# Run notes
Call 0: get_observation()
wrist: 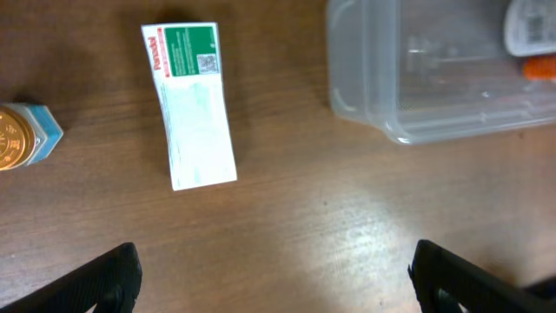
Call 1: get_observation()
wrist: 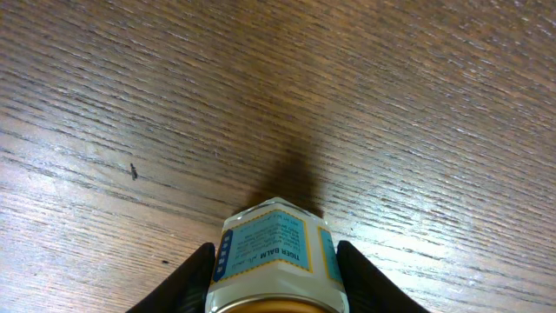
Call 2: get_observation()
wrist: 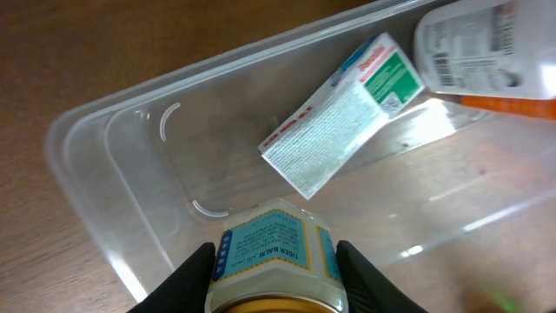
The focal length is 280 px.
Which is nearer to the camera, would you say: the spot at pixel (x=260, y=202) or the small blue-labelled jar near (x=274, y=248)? small blue-labelled jar near (x=274, y=248)
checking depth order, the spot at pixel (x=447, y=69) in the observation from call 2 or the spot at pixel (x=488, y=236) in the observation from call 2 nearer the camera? spot at pixel (x=447, y=69) in the observation from call 2
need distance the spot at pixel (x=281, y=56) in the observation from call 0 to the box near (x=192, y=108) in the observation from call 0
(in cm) 9.6
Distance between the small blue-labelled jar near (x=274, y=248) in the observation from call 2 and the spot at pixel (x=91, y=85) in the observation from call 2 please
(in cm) 18.9
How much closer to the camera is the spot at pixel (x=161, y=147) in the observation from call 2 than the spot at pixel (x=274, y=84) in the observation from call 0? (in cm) 3.8
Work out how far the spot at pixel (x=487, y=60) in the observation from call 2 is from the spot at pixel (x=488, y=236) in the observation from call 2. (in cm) 23.2
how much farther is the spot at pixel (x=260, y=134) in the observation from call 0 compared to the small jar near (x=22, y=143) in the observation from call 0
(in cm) 9.4
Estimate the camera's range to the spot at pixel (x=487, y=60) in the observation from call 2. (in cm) 15.9
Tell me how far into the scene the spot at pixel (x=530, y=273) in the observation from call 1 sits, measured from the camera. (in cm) 12.4
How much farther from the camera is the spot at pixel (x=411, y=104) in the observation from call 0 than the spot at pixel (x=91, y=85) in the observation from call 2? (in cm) 10.5
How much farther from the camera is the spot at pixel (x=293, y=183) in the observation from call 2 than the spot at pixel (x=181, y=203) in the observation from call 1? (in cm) 10.2
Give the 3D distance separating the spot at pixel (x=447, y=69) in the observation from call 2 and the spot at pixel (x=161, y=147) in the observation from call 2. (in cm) 21.5
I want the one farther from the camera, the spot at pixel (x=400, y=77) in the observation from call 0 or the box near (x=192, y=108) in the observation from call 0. spot at pixel (x=400, y=77) in the observation from call 0
